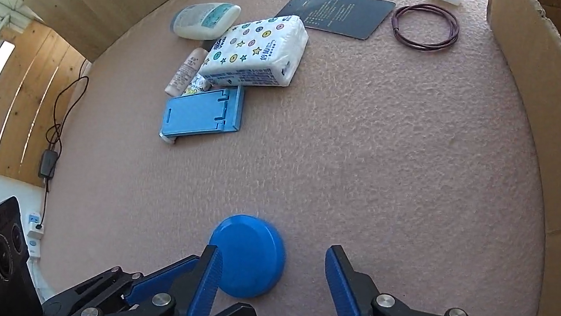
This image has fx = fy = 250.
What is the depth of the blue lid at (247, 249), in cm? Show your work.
Physical size: about 4.8 cm
Opposite edges: (239, 215), (258, 295)
Apparent size = sqrt((258 - 239)^2 + (295 - 215)^2) = 82 px
Depth = focal length * physical size / apparent size = 250 * 4.8 / 82 = 14.6 cm
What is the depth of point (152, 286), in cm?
13.7
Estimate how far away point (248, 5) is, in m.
0.222
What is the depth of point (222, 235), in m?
0.150
